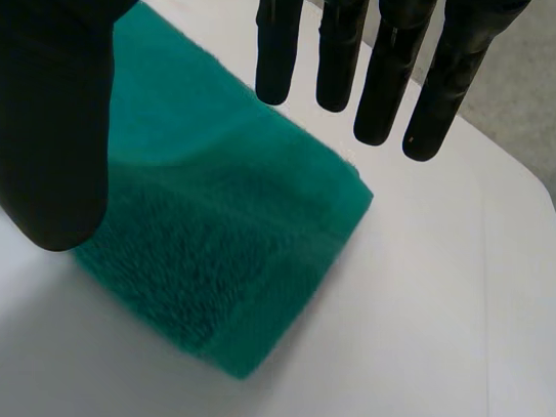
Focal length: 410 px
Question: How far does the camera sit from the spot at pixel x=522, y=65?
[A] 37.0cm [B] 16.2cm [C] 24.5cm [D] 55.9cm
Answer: D

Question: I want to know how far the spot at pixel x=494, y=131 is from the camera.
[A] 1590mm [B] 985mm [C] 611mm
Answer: C

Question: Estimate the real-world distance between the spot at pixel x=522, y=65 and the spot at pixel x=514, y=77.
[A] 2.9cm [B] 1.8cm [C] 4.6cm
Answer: B

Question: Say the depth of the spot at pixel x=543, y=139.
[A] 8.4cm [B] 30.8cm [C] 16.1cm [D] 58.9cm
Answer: D

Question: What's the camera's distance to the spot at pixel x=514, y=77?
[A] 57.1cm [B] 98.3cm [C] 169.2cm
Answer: A

